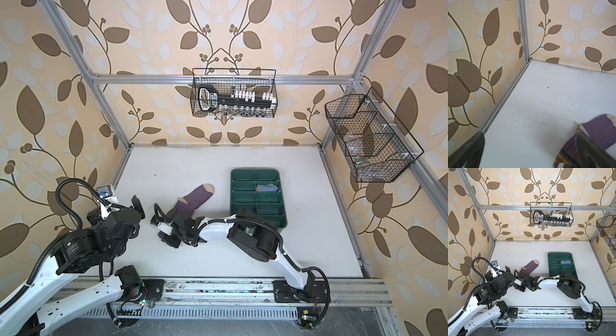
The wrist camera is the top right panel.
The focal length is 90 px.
<question>Advance the TCP 10 centimeters along its approach direction: would it remain short of the purple sock at 600,131?
1. Yes 2. No</question>
<answer>1.</answer>
<question>Do you need to move left to be aligned with the purple sock at 600,131?
1. Yes 2. No</question>
<answer>2.</answer>
